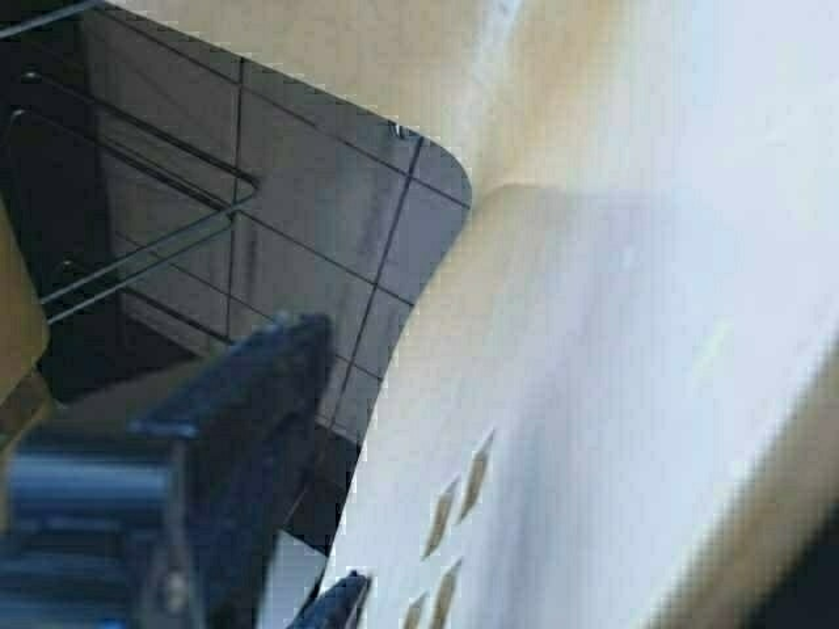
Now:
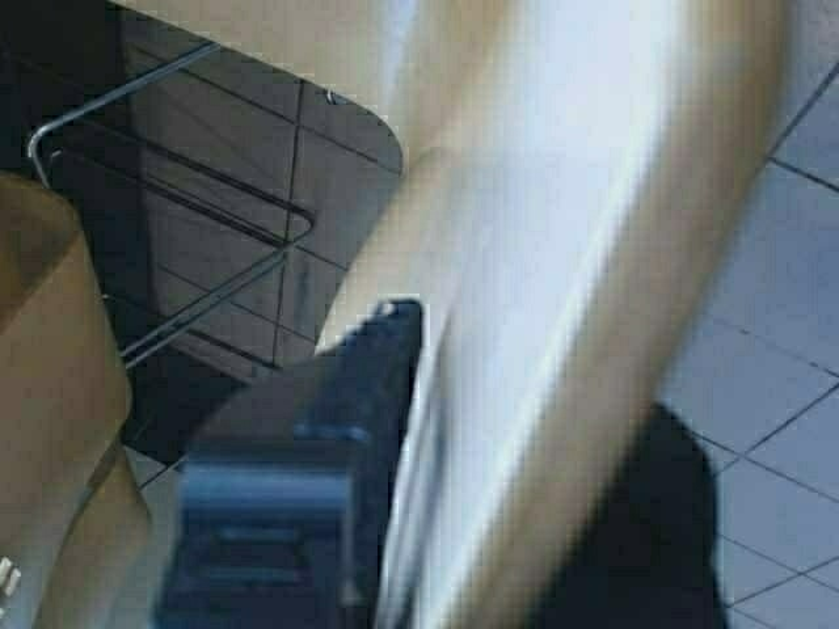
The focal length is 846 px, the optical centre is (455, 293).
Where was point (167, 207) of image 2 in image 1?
[120, 169]
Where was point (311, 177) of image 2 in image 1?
[254, 141]
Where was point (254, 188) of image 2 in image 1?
[201, 150]
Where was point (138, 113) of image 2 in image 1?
[90, 69]
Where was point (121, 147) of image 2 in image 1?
[75, 104]
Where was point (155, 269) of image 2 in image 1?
[110, 234]
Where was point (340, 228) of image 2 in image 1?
[283, 196]
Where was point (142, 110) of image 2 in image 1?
[93, 66]
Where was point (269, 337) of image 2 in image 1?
[218, 308]
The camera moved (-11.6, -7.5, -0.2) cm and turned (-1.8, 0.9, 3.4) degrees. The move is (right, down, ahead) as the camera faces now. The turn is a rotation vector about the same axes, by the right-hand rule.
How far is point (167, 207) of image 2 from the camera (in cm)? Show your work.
Same point in image 1: (120, 169)
Lens distortion: small
Corrected for the turn = (120, 169) rotated by (1.8, -0.9, -3.4) degrees = (95, 162)
Disparity in x = 95 - 167 = -72 px
Pixels from centre = 95 - 455 = -360 px
Depth = (focal length * move right - pixels from centre * move ahead) / disparity = (846 * (-11.6) - (-360) * (-0.2)) / (-72) = (-9813.6 - 72) / (-72) = -9885.6 / (-72) = 137.3 cm
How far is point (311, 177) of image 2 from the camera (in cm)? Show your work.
Same point in image 1: (254, 141)
Lens distortion: small
Corrected for the turn = (254, 141) rotated by (1.8, -0.9, -3.4) degrees = (229, 125)
Disparity in x = 229 - 311 = -82 px
Pixels from centre = 229 - 455 = -226 px
Depth = (focal length * move right - pixels from centre * move ahead) / disparity = (846 * (-11.6) - (-226) * (-0.2)) / (-82) = (-9813.6 - 45.2) / (-82) = -9858.8 / (-82) = 120.2 cm
